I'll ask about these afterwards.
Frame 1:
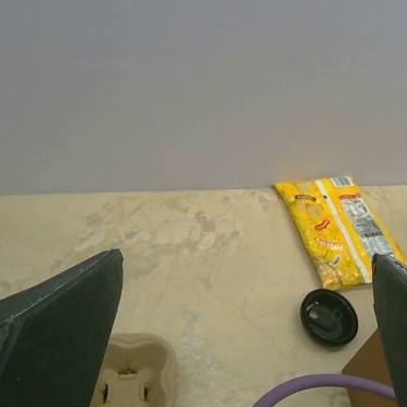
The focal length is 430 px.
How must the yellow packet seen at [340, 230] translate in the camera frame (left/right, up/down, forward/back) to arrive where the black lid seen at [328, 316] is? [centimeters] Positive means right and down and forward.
(-3.6, 11.9, -10.8)
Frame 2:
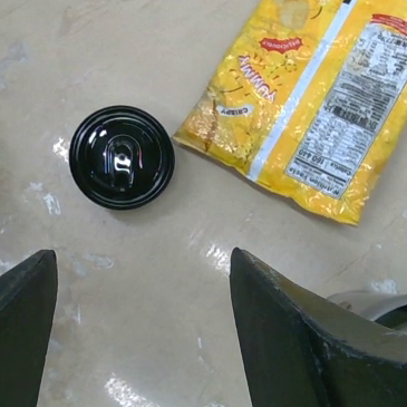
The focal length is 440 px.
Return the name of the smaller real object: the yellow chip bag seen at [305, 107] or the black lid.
black lid
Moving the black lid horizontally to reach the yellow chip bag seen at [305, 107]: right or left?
right
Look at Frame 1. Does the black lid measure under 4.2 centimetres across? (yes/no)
No.
